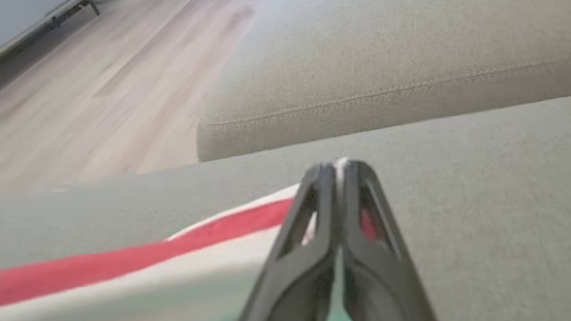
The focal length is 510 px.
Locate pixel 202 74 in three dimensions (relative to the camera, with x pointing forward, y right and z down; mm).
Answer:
(1783, -283, -298)

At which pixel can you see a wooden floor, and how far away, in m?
[116, 87], 1.983 m

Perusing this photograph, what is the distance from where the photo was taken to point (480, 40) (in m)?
0.54

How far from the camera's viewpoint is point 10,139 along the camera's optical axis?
1.94 metres

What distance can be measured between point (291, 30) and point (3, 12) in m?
2.30

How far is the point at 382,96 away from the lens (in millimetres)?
569

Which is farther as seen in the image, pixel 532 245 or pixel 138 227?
pixel 138 227

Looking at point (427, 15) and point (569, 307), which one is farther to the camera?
point (427, 15)

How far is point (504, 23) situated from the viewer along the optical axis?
1.810ft

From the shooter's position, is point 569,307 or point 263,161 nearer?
point 569,307

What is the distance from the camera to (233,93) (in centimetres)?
67.6

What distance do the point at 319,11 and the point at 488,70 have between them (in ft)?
1.01

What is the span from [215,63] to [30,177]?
0.69 m

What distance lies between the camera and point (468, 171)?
13.78 inches

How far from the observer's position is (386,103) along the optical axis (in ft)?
1.86

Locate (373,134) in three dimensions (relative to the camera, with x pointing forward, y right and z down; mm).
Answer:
(461, 81, -24)

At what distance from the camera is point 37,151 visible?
1.75 metres

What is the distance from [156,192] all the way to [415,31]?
352 millimetres
